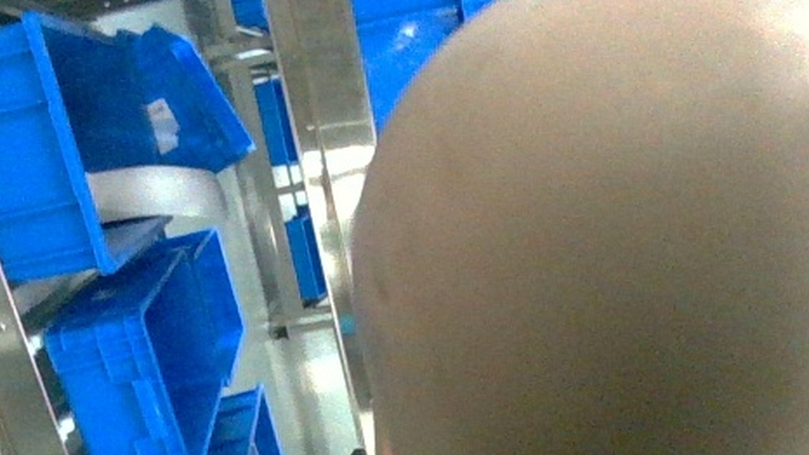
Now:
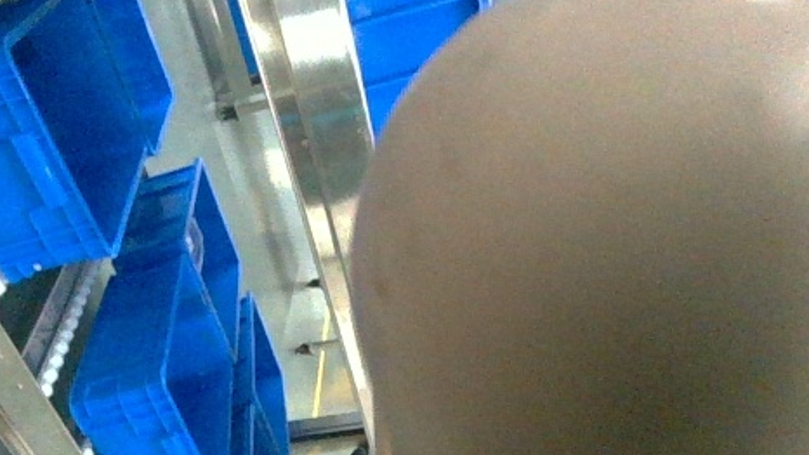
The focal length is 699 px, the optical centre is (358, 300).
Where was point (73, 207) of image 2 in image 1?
[172, 438]
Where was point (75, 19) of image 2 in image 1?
[180, 278]
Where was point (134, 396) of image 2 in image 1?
out of view
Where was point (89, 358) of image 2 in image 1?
out of view
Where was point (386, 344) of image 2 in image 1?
on the gripper
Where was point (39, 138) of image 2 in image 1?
[154, 382]
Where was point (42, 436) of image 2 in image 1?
out of view
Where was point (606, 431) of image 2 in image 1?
on the gripper
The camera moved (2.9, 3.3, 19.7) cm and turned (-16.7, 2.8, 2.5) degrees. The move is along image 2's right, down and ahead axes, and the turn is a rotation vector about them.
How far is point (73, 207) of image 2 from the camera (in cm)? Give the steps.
Match in image 1: (172, 438)
Lens distortion: small
With the camera's turn undone = (172, 438) rotated by (16.7, -2.8, -2.5) degrees = (140, 242)
Shift in x = 140 − 73 = 67 px
Pixels from centre = 140 − 358 = -218 px
Depth = (focal length × move right − pixels from centre × move ahead) ÷ shift = (699 × 2.9 − (-218) × 19.7) ÷ 67 = (2027.1 − (-4294.6)) ÷ 67 = 6321.7 ÷ 67 = 94.4 cm
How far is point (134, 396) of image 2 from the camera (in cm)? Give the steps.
Match in image 1: out of view, so can't triangulate
Depth ≈ 108.7 cm
